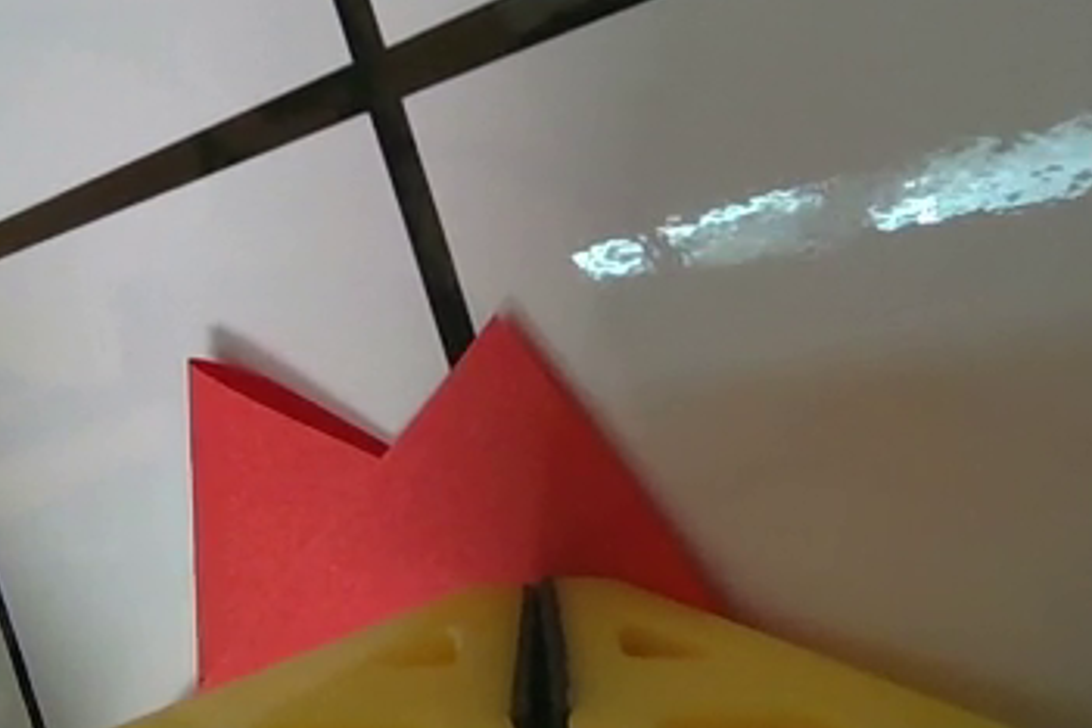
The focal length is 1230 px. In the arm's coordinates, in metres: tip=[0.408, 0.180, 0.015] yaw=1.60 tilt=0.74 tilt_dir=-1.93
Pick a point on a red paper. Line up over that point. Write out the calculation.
Red paper: pixel (325, 536)
Spot straight below the gripper: (564, 628)
Gap right in the picture ≈ -0.025 m
Gap up in the picture ≈ 0.001 m
Picture right, in the arm's axes = (cos(yaw), sin(yaw)) = (cos(1.60), sin(1.60)) = (-0.029, 1.000)
Picture up, in the arm's axes = (-sin(yaw), cos(yaw)) = (-1.000, -0.029)
Move = gap right × picture right + gap up × picture up = -0.025 × (-0.029, 1.000) + 0.001 × (-1.000, -0.029) = (0.000, -0.025) m
Target = tip + move = (0.408, 0.180) + (0.000, -0.025) = (0.408, 0.155) m
Distance to move = √(0.000² + (-0.025)²) = 0.025 m
Lined up before the move (within 0.02 m)? 0.025 ≥ 0.02, so no
